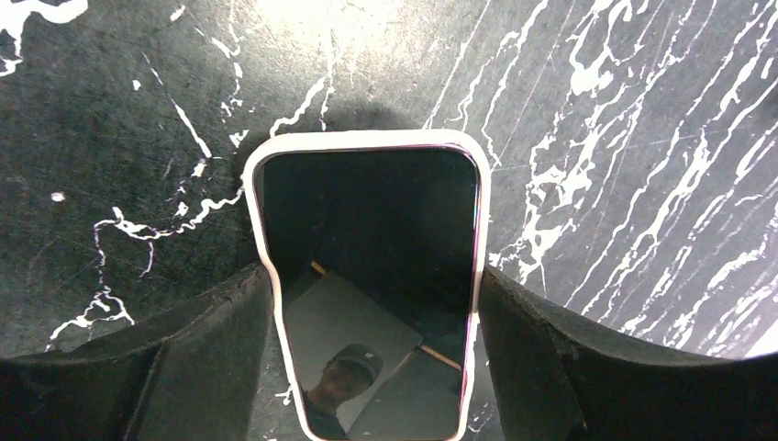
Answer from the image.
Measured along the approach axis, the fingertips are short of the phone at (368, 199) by 1 centimetre.
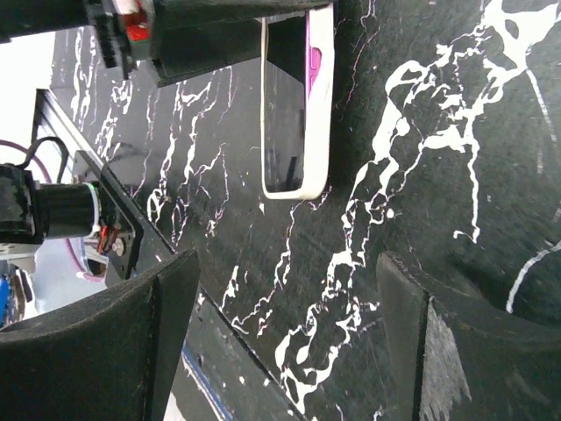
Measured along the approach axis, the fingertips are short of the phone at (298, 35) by 11 centimetres.
